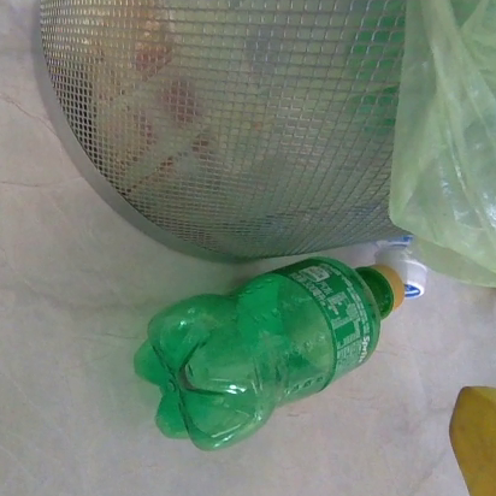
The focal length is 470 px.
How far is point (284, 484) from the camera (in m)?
0.250
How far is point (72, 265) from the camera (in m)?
0.210
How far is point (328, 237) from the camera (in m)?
0.196
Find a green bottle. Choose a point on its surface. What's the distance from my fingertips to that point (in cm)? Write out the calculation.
Where the fingertips would meet: pixel (213, 415), depth ≈ 9.3 cm
Green bottle: pixel (229, 358), depth ≈ 18.2 cm
Forward = object depth - fingertip depth = 18.2 - 9.3 = 8.9 cm
Right of the fingertips ≈ 0.7 cm
Down from the fingertips ≈ 1.2 cm
Total distance = √(forward² + right² + down²) = √(8.9² + 0.7² + 1.2²) = 9.0 cm
